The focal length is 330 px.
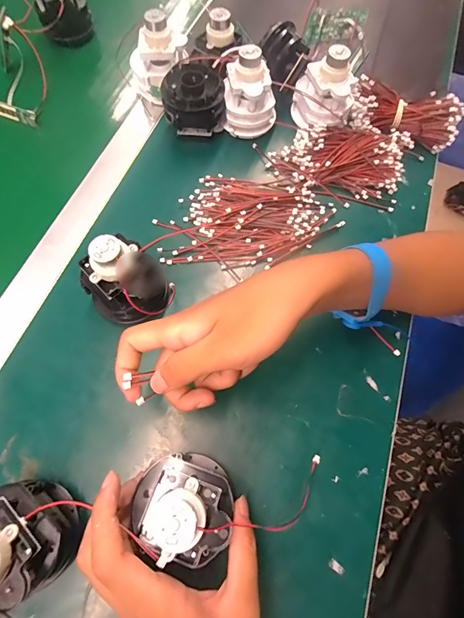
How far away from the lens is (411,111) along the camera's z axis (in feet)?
1.306

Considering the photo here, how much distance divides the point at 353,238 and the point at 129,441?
30.3 cm

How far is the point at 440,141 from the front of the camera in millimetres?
404

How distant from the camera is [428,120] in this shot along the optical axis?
394 millimetres

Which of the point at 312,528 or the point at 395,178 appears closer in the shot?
the point at 312,528

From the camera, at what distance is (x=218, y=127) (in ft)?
1.348

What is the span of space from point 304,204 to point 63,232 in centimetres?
26.4

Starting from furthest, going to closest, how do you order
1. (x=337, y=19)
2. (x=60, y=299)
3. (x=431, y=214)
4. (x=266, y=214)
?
(x=431, y=214)
(x=337, y=19)
(x=266, y=214)
(x=60, y=299)

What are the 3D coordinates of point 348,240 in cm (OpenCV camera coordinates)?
(12.8, -7.6, 36.5)

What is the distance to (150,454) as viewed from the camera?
27.8 centimetres

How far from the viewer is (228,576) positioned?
211mm

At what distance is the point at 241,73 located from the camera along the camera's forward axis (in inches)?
14.20

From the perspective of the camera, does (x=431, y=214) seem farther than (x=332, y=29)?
Yes

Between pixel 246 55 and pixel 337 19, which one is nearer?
pixel 246 55

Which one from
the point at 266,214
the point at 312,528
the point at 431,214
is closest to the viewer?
the point at 312,528

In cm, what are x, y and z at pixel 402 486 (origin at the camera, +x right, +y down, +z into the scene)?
(19.1, 19.9, 37.0)

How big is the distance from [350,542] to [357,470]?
0.052 m

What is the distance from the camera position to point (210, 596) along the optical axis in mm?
201

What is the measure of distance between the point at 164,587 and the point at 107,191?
0.359 meters

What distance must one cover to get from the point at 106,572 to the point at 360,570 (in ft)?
0.615

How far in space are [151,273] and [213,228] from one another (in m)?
0.087

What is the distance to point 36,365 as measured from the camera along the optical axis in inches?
11.68

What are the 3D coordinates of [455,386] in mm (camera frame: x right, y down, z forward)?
(509, 177, 752)
